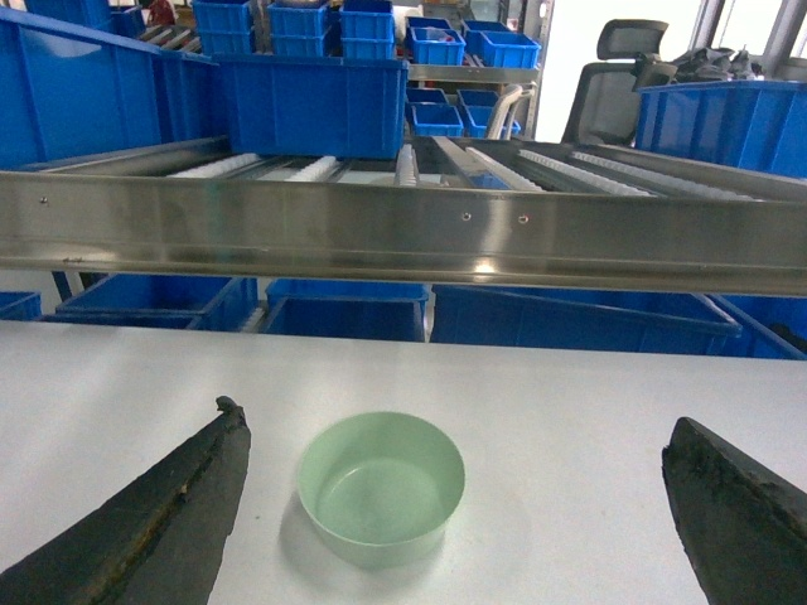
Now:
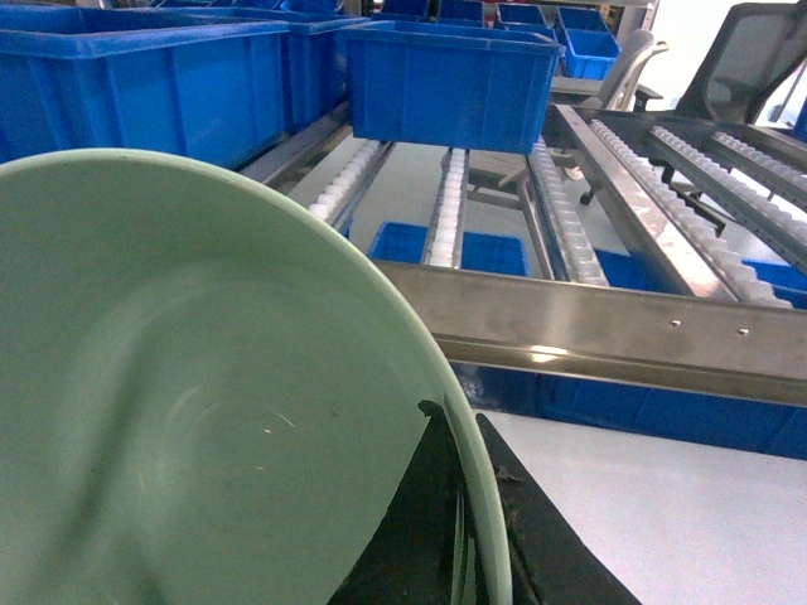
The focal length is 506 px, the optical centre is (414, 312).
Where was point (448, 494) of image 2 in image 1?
on the gripper
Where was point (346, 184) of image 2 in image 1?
[210, 171]
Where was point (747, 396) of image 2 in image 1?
[545, 283]
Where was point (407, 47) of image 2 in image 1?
[272, 67]
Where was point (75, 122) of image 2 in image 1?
out of view
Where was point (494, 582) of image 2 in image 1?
on the gripper
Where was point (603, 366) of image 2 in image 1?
[415, 264]
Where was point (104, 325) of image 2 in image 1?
out of view
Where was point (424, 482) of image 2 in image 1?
on the gripper
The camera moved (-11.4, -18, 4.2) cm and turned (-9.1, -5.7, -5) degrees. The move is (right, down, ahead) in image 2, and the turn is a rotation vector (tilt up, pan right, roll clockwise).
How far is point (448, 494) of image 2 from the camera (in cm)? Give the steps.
In image 1: it moves with the camera, so can't triangulate
Depth by eye ≈ 7.4 cm
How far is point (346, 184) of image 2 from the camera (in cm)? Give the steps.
In image 1: (210, 171)
Lens distortion: small
Without the rotation = (210, 171) rotated by (9.1, 5.7, 5) degrees = (273, 70)
Disparity in y = 70 − 184 = -114 px
Pixels from centre = 70 − 312 = -242 px
Depth = (focal length × move down − pixels from centre × move ahead) ÷ disparity = (506 × (-18) − (-242) × 4.2) ÷ (-114) = (-9108 − (-1016.4)) ÷ (-114) = -8091.6 ÷ (-114) = 71.0 cm
